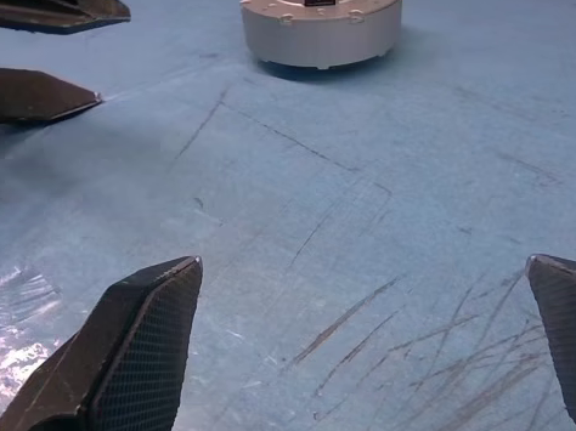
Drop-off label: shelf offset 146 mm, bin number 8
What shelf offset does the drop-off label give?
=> 146 mm
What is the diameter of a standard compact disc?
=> 12 cm (120 mm)
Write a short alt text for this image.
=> Dark gripper fingers over a scratched blue surface with a round grey metal part beyond them.
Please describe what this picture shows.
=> A scuffed blue surface is seen between dark, ridged gripper fingers, with a round, pale grey metal object at the top and two dark pointed pieces at the upper left.
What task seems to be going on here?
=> The gripper is open and empty over a blue surface, perhaps about to reach for something, but the exact task isn't clear.
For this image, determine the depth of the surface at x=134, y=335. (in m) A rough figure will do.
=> 0.07
